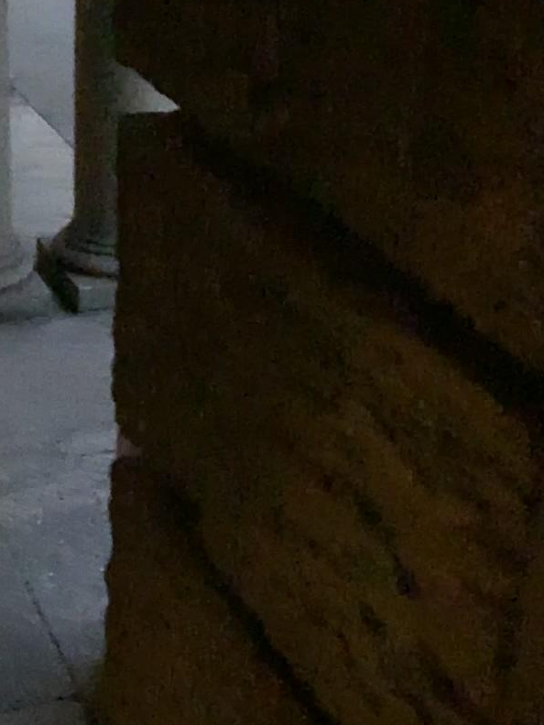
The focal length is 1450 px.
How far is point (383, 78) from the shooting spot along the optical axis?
3.96ft

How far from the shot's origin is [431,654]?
126 cm

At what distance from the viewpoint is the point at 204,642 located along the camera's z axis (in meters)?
1.77

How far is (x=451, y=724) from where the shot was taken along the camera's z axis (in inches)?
48.4

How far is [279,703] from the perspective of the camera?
1.58m

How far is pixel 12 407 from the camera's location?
4.69m

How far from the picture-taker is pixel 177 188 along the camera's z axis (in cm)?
170

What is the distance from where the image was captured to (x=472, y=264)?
112 cm

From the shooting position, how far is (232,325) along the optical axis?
1.59 metres

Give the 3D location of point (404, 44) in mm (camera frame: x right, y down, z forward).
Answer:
(105, -253, 1172)
